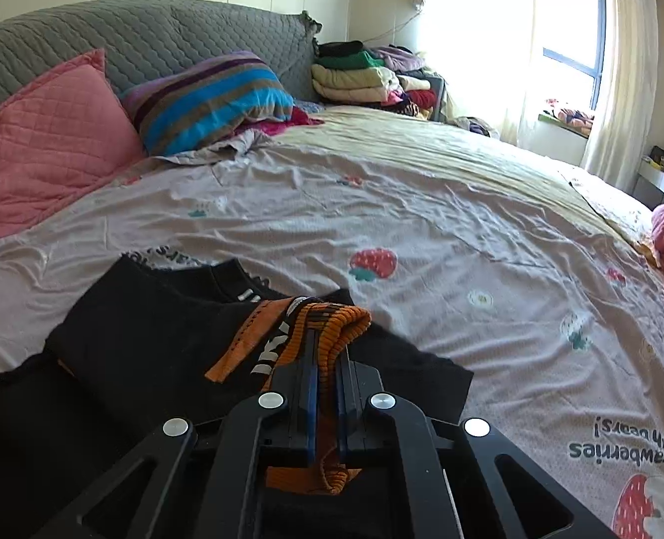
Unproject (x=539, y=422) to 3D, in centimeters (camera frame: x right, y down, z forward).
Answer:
(19.2, 14.2, 20.7)

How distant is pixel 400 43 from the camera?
2.073 m

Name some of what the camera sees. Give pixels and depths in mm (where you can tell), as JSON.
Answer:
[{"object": "striped pillow", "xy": [213, 98], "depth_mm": 721}, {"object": "pink quilted pillow", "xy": [24, 157]}, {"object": "strawberry-print sheet", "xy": [477, 236], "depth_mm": 456}, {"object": "grey headboard", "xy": [128, 38], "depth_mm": 610}]

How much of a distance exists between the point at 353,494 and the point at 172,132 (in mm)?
820

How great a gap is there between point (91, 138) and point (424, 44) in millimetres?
2596

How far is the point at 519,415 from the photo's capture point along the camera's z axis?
0.218m

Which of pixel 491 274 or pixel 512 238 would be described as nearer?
pixel 491 274

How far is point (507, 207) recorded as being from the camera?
1.781ft

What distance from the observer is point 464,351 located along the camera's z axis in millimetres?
282

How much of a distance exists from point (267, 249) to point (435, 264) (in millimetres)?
224

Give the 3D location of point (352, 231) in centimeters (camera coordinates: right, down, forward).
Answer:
(3.1, -5.6, 44.7)

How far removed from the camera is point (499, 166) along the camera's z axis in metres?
0.877

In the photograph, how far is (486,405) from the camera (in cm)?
23.0

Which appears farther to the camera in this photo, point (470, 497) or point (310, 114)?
point (310, 114)

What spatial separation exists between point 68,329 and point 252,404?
0.929 ft

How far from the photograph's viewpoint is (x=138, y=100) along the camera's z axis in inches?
25.38

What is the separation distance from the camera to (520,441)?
19.6 centimetres

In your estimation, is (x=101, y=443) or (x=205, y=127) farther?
(x=205, y=127)
